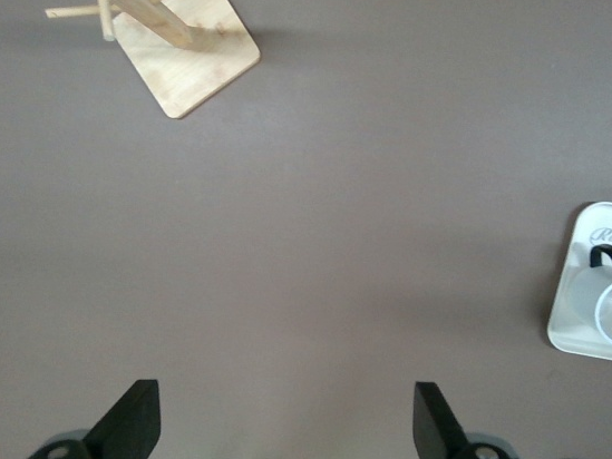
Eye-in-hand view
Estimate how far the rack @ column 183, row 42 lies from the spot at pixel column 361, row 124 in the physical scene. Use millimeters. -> 270 mm
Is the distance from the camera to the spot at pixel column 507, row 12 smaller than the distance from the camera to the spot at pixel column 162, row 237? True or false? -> True
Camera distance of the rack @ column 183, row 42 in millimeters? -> 601 mm
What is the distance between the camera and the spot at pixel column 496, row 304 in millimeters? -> 621 mm
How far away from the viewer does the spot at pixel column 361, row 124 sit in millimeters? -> 608 mm
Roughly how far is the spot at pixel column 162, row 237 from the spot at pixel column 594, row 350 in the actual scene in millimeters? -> 658 mm
